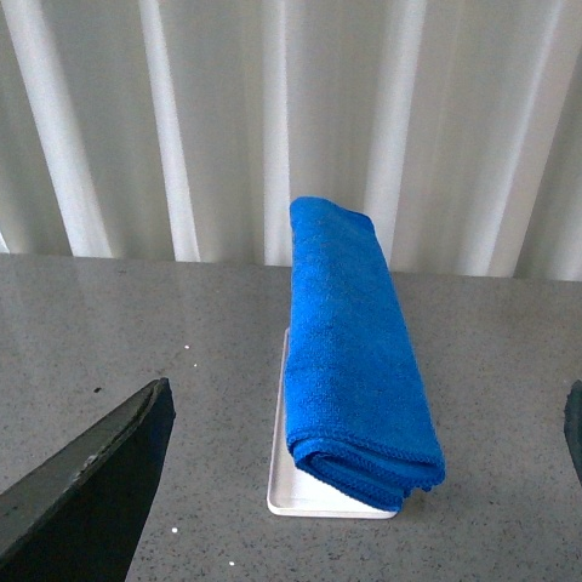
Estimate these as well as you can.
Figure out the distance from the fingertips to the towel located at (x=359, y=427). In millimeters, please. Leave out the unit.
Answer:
204
